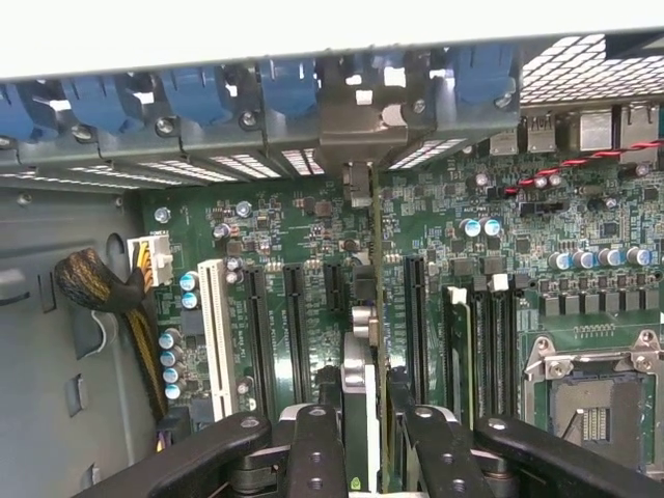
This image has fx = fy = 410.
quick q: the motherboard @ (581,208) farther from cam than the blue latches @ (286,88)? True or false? true
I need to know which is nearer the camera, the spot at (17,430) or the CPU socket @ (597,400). the spot at (17,430)
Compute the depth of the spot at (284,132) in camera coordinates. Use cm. 10 centimetres
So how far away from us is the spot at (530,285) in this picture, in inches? 8 inches
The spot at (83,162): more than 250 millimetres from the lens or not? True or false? false
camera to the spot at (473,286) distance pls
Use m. 0.20 metres
